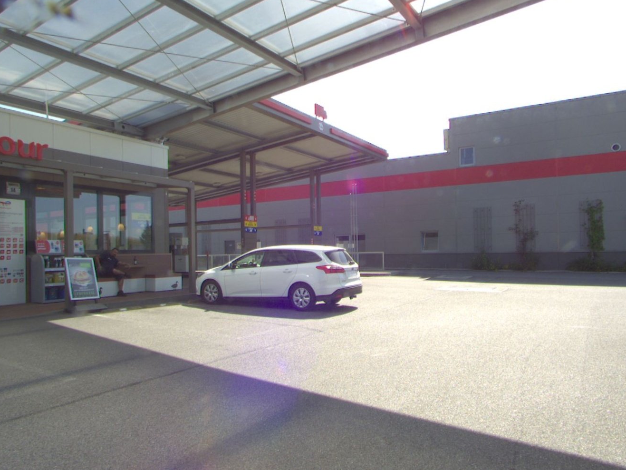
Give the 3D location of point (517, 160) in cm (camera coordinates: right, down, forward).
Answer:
(1191, -417, 2725)

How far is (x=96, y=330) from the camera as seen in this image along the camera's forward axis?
26.4 ft

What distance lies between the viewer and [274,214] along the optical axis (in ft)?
119

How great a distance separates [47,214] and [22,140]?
382 inches

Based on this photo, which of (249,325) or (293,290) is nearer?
(249,325)

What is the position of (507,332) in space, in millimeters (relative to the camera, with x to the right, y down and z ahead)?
(3467, 1671, 8289)

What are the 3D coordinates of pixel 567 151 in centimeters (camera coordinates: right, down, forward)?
(1409, -442, 2591)

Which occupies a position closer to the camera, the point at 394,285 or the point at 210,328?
the point at 210,328

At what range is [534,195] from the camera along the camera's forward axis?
26.7m

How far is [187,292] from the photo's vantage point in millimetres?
13224

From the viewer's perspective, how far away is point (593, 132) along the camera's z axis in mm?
25282

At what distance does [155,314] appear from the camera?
1003cm

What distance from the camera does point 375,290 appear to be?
52.2 feet

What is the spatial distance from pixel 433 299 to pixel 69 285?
925 cm

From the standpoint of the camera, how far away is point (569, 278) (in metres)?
21.7

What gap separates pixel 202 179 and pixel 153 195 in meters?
14.1

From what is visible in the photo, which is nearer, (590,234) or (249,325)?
(249,325)

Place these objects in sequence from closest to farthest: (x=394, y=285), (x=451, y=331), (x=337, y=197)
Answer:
1. (x=451, y=331)
2. (x=394, y=285)
3. (x=337, y=197)

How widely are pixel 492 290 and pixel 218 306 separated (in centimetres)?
919

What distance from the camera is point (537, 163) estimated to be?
26.7m

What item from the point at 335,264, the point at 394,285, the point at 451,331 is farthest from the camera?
the point at 394,285

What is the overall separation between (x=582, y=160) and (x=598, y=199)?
2.21 m

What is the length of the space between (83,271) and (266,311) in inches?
163
